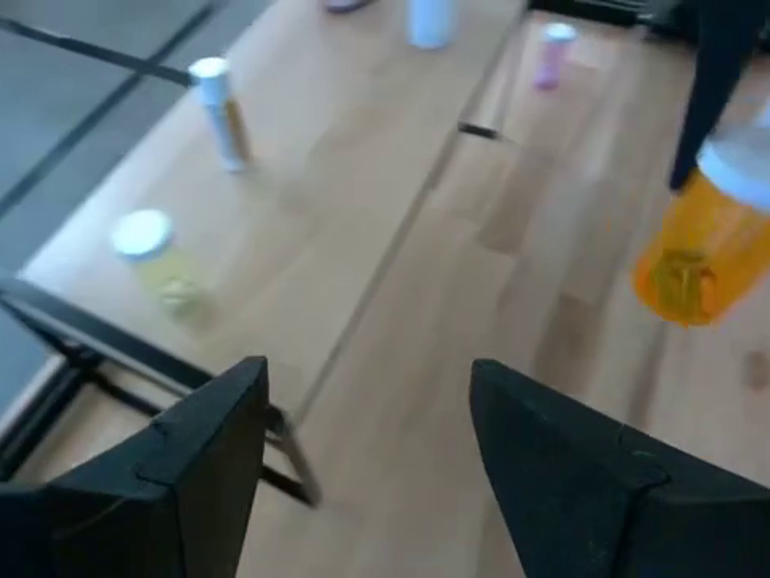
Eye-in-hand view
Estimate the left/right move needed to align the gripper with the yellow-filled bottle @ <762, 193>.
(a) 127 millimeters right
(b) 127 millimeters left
a
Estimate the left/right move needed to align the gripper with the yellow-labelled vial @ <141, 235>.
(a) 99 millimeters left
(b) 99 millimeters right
a
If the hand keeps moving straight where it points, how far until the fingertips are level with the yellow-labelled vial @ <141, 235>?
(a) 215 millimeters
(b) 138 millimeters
b
